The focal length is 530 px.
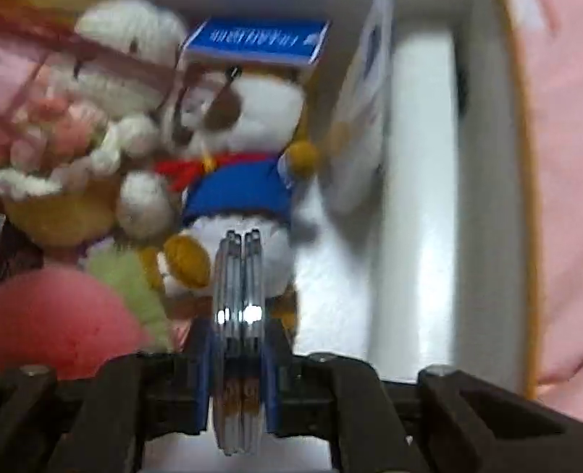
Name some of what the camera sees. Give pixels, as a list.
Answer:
- open box [513, 122]

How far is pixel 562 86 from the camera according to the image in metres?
0.253

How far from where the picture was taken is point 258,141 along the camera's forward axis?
22.0 cm

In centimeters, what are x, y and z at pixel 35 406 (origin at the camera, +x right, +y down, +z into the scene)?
(-3.8, 2.6, 7.3)

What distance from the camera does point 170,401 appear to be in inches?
3.40

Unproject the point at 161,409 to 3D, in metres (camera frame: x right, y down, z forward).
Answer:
(-0.021, 0.029, 0.086)

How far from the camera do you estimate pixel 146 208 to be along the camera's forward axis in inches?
8.32

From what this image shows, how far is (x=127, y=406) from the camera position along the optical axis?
7.6 cm

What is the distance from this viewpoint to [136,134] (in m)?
0.210

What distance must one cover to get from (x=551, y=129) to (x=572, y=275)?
2.98 inches

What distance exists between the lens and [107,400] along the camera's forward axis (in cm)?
7.7

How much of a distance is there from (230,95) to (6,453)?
0.601ft

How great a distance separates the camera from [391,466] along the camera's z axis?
0.210ft

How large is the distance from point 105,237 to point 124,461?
173 mm

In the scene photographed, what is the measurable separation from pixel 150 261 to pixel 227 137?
60 mm
